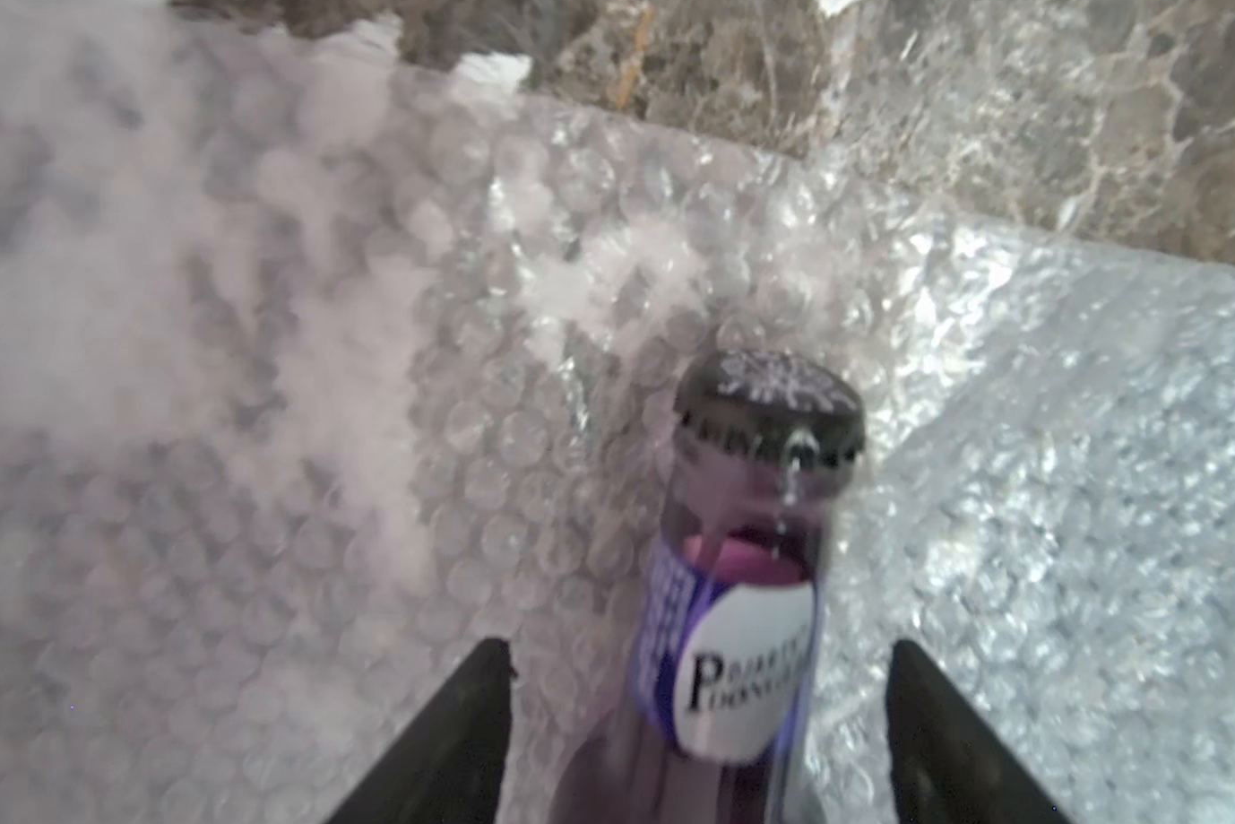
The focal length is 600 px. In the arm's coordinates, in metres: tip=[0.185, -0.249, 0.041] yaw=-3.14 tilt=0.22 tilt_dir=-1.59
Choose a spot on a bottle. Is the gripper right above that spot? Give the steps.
Bottle: pixel (683, 784)
Going straight down, the gripper lands at: (697, 670)
Gap right in the picture ≈ -0.002 m
Gap up in the picture ≈ -0.008 m
Picture right, in the arm's axes = (cos(yaw), sin(yaw)) = (cos(-3.14), sin(-3.14)) = (-1.000, -0.002)
Picture up, in the arm's axes = (-sin(yaw), cos(yaw)) = (0.002, -1.000)
Move = gap right × picture right + gap up × picture up = -0.002 × (-1.000, -0.002) + (-0.008) × (0.002, -1.000) = (0.002, 0.008) m
New position = tip + move = (0.185, -0.249) + (0.002, 0.008) = (0.187, -0.241) m
Distance to move = √(0.002² + 0.008²) = 0.008 m
Lined up (within 0.02 m)? 0.008 < 0.02, so yes
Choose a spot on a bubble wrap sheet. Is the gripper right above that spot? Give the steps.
Bubble wrap sheet: pixel (289, 310)
Going straight down, the gripper lands at: (697, 670)
Gap right in the picture ≈ -0.075 m
Gap up in the picture ≈ 0.049 m
Picture right, in the arm's axes = (cos(yaw), sin(yaw)) = (cos(-3.14), sin(-3.14)) = (-1.000, -0.002)
Picture up, in the arm's axes = (-sin(yaw), cos(yaw)) = (0.002, -1.000)
Move = gap right × picture right + gap up × picture up = -0.075 × (-1.000, -0.002) + 0.049 × (0.002, -1.000) = (0.075, -0.049) m
New position = tip + move = (0.185, -0.249) + (0.075, -0.049) = (0.260, -0.298) m
Distance to move = √(0.075² + (-0.049)²) = 0.090 m
Lined up (within 0.02 m)? 0.090 ≥ 0.02, so no
